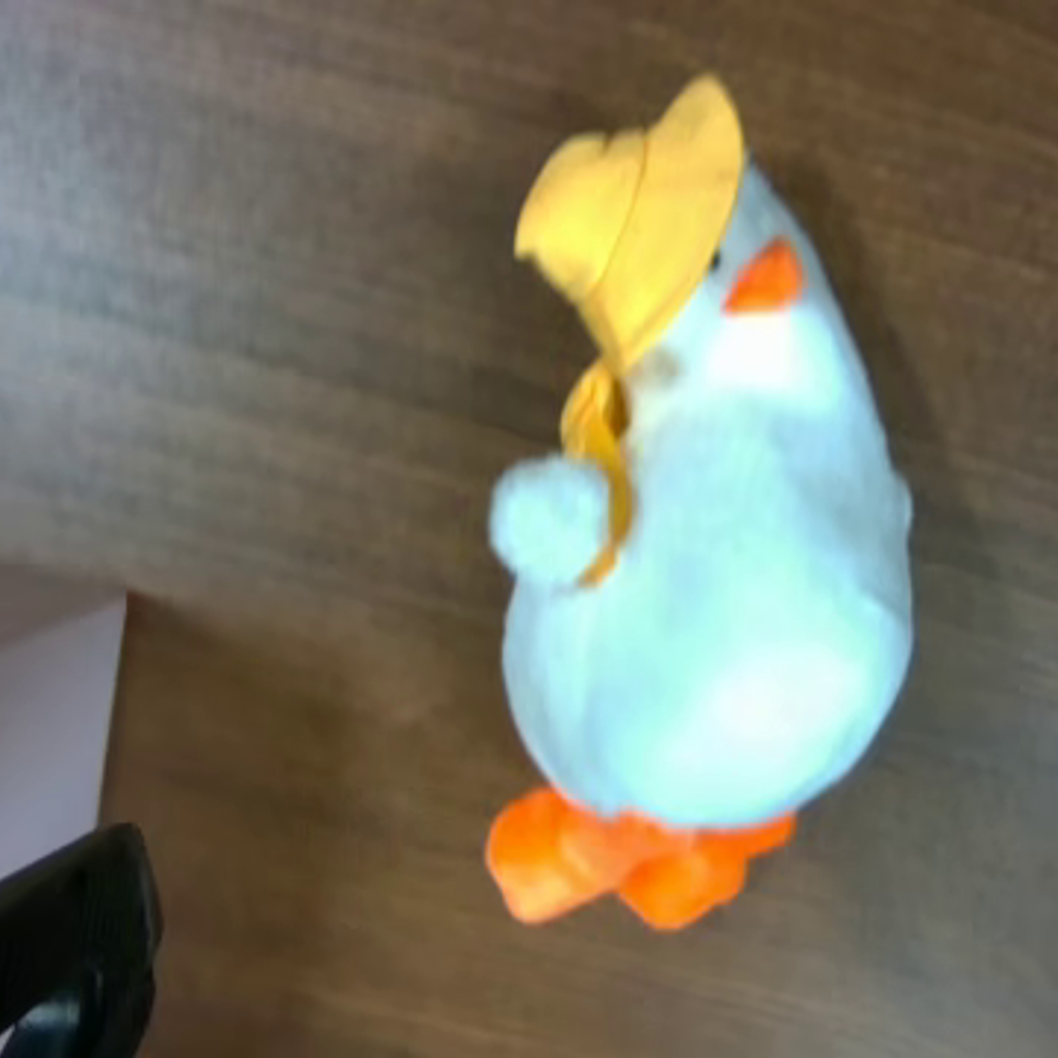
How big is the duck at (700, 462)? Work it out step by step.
True size ≈ 17.3 cm
Edge pixels: (700, 77), (700, 918)
Apparent size = 918 - 77 = 841 px
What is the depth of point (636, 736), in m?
0.15
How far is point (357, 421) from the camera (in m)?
0.22
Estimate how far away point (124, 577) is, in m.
0.22
